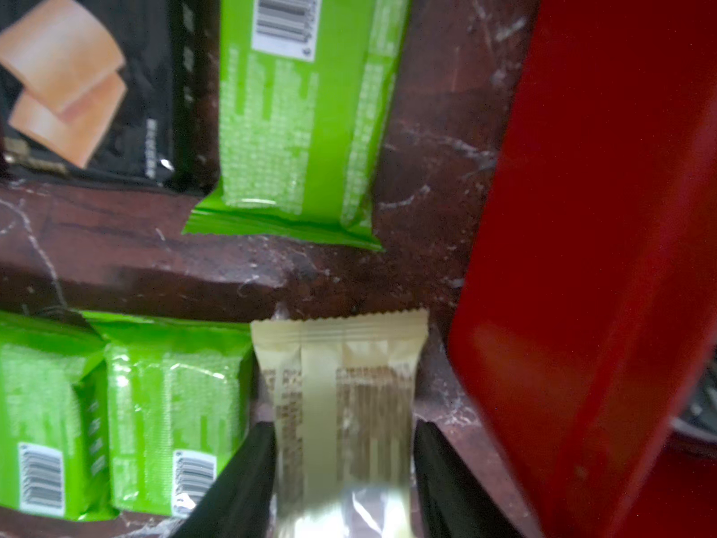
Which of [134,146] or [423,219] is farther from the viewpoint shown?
[423,219]

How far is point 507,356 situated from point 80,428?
130 millimetres

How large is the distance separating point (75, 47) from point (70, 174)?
28 mm

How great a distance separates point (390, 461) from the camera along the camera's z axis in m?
0.09

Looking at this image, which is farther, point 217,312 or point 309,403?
point 217,312

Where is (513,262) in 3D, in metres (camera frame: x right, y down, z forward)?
(0.037, -0.002, 0.074)

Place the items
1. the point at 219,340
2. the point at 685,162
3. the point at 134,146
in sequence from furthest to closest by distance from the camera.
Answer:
the point at 219,340
the point at 134,146
the point at 685,162

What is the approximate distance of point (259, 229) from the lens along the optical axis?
80mm

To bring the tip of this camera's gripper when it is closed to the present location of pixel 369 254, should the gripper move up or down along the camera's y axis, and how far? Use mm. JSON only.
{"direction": "up", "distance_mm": 54}

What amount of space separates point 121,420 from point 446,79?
137 millimetres

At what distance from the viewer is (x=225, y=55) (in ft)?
0.22

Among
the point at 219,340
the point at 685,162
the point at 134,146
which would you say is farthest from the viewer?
the point at 219,340

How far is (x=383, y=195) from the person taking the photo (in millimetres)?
92

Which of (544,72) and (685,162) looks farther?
(544,72)

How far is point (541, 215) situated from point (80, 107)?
107 millimetres

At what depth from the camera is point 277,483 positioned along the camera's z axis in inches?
3.29

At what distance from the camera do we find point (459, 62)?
0.272ft

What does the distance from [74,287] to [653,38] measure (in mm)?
151

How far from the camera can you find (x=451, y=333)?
0.10 meters

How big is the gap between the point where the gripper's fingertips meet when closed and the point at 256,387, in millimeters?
36

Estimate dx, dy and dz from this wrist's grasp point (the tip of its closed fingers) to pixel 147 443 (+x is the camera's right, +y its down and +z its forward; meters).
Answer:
(-0.065, 0.004, 0.000)

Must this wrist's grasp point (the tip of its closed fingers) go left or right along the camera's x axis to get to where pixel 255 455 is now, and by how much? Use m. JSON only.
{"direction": "left", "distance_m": 0.022}

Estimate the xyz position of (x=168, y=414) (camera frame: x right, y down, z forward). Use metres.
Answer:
(-0.061, 0.043, 0.094)

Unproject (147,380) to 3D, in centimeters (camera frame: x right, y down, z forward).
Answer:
(-6.5, 3.2, 9.0)

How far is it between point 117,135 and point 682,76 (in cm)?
10.5

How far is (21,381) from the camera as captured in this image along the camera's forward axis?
8.8 centimetres

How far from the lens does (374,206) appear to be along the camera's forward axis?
3.65 inches
